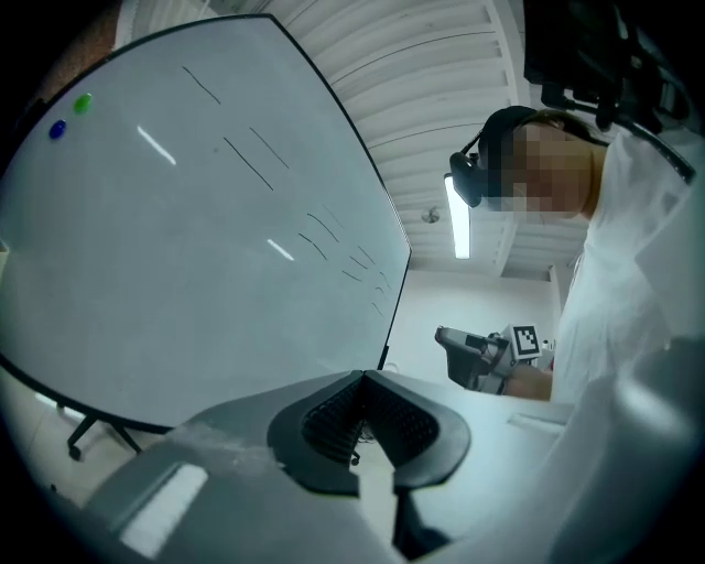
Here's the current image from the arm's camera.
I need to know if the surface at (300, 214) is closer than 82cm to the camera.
yes
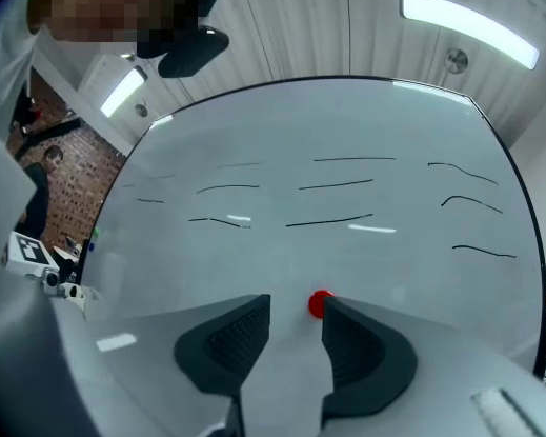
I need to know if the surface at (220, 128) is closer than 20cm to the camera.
no
